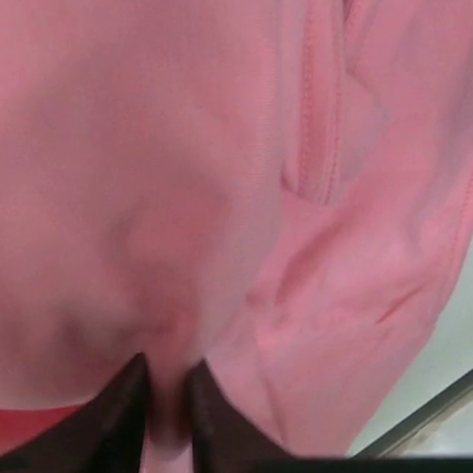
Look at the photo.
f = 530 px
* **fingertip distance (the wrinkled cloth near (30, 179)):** 0.060 m
